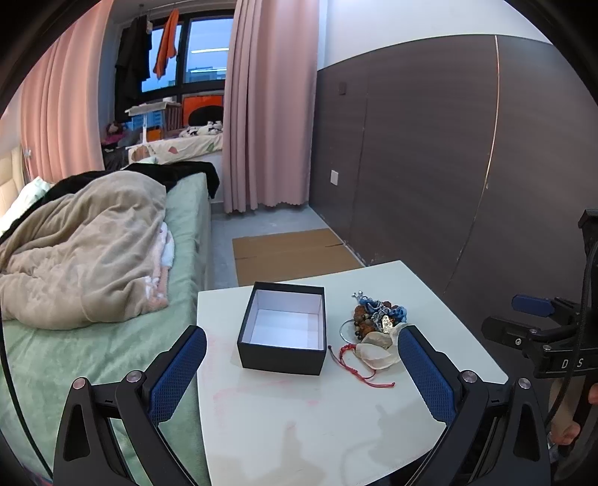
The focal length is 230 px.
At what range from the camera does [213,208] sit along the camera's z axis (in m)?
1.674

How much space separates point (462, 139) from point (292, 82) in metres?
1.273

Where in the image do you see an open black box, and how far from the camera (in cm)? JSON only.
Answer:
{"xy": [283, 332], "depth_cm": 33.0}

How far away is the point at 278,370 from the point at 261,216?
157.9 centimetres

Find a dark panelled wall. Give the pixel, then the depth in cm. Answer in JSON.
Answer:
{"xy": [448, 168], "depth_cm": 63.3}

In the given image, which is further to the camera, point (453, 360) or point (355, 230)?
point (355, 230)

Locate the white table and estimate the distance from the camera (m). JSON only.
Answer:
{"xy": [299, 419], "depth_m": 0.220}

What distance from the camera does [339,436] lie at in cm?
20.2

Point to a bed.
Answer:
(93, 261)

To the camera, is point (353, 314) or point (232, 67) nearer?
point (353, 314)

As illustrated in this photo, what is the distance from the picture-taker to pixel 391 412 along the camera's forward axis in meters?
0.223

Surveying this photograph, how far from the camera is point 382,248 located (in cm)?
109.4

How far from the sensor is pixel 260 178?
5.360ft

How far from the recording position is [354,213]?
4.214ft

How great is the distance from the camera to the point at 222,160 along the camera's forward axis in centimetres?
142.7

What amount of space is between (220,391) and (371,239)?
3.545 feet

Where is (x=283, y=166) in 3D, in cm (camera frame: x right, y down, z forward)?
(-12.8, -70.3, 164.1)

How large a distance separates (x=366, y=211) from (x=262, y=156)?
0.885 m

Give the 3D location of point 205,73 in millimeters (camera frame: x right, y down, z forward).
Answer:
(-1026, -2008, 1716)

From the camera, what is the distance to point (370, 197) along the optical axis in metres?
1.119

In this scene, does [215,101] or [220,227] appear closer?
[220,227]
